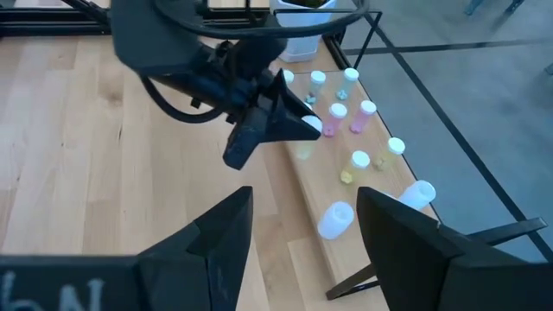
Is it the small whitish cylindrical bottle at (359, 161) or the small yellowish medicine bottle at (386, 156) that is farther from the gripper's fingertips?
=> The small yellowish medicine bottle.
Does the pink medicine bottle at (367, 107) fall inside a 90 centimeters radius around the gripper's fingertips?
=> Yes.
